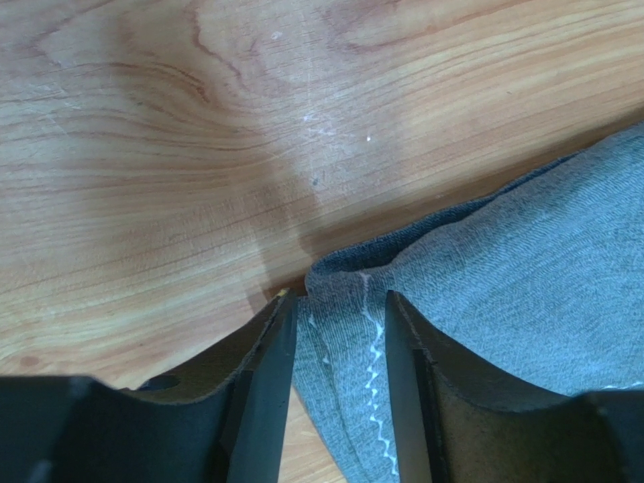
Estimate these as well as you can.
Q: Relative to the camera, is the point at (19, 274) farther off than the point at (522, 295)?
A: no
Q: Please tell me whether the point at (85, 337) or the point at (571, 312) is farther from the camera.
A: the point at (571, 312)
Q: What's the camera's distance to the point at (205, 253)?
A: 16.4 cm
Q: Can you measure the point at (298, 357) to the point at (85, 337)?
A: 8.0 cm
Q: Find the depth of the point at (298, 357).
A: 17.1 cm
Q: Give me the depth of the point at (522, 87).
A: 17.1 cm
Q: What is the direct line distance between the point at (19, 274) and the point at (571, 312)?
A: 26.9 cm
